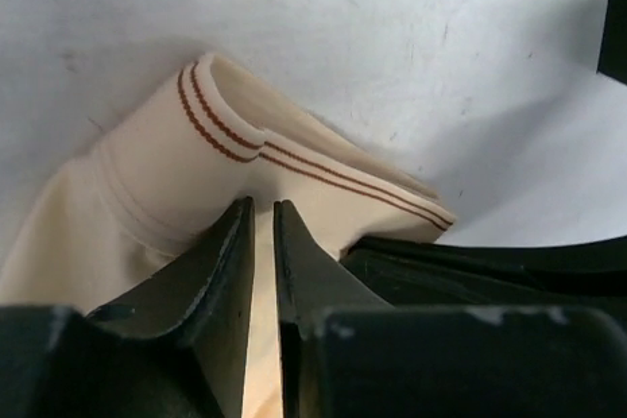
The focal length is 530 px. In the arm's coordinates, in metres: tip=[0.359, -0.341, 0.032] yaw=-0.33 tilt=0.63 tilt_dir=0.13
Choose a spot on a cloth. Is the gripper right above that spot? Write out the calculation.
Cloth: at (219, 138)
Spot straight below the gripper: (256, 198)
Offset right in the image ≈ -0.013 m
Offset up in the image ≈ 0.031 m
Image right, in the arm's axes = (cos(yaw), sin(yaw)) = (cos(-0.33), sin(-0.33)) = (0.946, -0.324)
Image up, in the arm's axes = (-sin(yaw), cos(yaw)) = (0.324, 0.946)
Move = offset right × image right + offset up × image up = -0.013 × (0.946, -0.324) + 0.031 × (0.324, 0.946) = (-0.002, 0.034) m
New position = tip + move = (0.359, -0.341) + (-0.002, 0.034) = (0.357, -0.307) m
Distance to move = √((-0.002)² + 0.034²) = 0.034 m
Lined up (within 0.02 m)? 0.034 ≥ 0.02, so no
